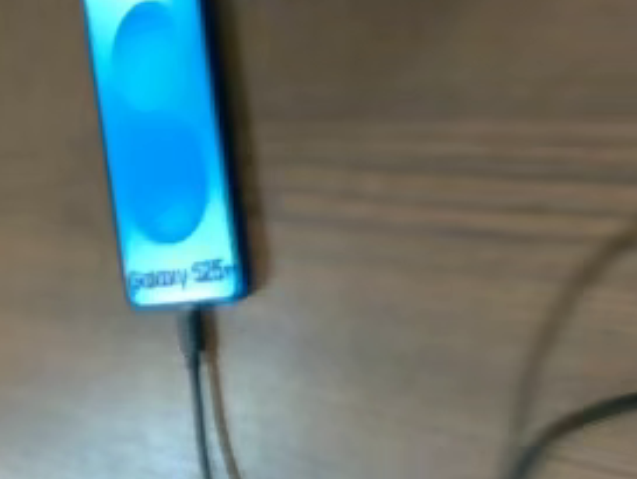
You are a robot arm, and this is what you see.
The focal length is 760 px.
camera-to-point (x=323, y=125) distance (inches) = 11
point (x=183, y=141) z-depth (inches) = 12
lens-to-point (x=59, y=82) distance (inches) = 15
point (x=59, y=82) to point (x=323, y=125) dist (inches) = 6
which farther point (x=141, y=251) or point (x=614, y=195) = point (x=141, y=251)
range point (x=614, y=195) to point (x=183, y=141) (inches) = 7
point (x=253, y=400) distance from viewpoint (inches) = 12
